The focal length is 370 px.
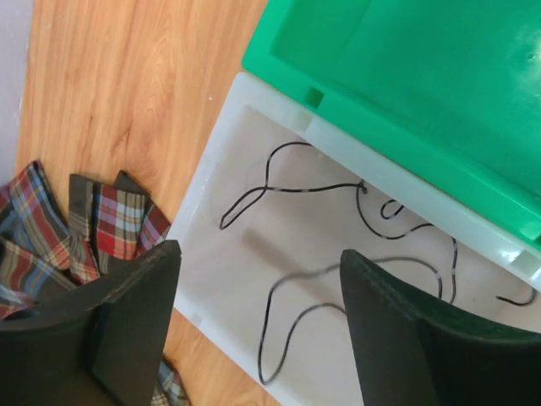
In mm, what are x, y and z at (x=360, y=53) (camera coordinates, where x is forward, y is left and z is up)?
(195, -48, 79)

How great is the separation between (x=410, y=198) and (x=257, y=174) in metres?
0.093

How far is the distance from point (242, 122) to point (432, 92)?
0.101 m

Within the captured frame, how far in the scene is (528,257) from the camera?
0.113m

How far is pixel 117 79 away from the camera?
280 mm

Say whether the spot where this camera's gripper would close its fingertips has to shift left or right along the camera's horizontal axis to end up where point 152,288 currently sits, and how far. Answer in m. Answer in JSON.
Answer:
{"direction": "left", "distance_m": 0.032}

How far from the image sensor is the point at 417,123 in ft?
0.622

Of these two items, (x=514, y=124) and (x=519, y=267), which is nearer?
(x=519, y=267)

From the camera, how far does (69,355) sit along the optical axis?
2.50 inches

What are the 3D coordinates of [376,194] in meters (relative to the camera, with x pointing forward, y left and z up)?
(0.206, -0.059, 0.004)

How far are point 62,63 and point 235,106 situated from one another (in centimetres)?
23.7

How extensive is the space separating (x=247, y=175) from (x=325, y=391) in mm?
112

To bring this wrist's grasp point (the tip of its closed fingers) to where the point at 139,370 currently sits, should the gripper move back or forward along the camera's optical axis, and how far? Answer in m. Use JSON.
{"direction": "back", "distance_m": 0.049}

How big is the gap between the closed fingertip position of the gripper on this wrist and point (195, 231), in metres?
0.046

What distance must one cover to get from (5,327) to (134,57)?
259 millimetres

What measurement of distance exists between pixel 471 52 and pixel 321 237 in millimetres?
123

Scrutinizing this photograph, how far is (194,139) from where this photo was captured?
258 mm

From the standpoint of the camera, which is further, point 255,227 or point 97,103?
point 97,103

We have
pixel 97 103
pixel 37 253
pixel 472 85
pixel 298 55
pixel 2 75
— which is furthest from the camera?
pixel 37 253

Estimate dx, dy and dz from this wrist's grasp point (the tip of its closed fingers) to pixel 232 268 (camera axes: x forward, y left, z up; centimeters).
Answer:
(7.0, 1.8, -1.9)

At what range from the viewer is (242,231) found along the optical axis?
0.768 ft

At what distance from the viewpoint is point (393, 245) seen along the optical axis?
0.207m

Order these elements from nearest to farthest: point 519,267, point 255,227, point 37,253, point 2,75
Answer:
point 519,267, point 255,227, point 2,75, point 37,253

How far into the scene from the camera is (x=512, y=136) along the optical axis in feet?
0.570

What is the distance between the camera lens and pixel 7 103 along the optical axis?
0.329 metres

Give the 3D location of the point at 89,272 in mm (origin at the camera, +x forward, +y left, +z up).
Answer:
(314, 159, -61)

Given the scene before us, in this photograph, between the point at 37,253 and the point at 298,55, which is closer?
the point at 298,55
